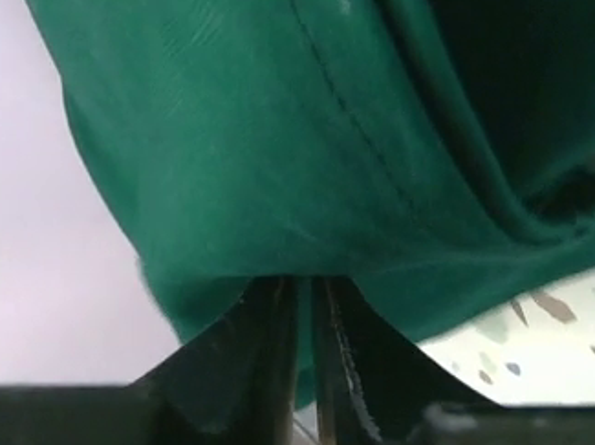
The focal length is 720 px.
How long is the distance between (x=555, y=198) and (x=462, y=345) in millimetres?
172

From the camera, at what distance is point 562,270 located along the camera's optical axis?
0.581 feet

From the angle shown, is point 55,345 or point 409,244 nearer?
point 409,244

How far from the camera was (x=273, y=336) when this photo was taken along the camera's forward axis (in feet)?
0.351

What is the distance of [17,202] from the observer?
72.0 cm

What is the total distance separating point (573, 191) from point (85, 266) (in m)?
0.685

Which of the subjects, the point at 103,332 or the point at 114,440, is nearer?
the point at 114,440

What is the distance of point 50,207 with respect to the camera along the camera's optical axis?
74.0cm

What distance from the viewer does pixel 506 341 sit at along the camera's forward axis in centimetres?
28.0

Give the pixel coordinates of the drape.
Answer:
(313, 6)

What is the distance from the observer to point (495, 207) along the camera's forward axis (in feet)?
0.384

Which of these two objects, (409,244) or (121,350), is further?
(121,350)

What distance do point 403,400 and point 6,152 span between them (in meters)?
0.693

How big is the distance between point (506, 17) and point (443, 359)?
24.5 centimetres

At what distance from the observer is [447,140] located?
11.0 cm

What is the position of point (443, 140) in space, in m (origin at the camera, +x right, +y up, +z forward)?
(0.022, 0.013, 0.109)

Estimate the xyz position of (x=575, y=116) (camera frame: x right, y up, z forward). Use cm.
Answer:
(5.5, 2.1, 13.9)

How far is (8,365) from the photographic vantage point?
0.769 metres
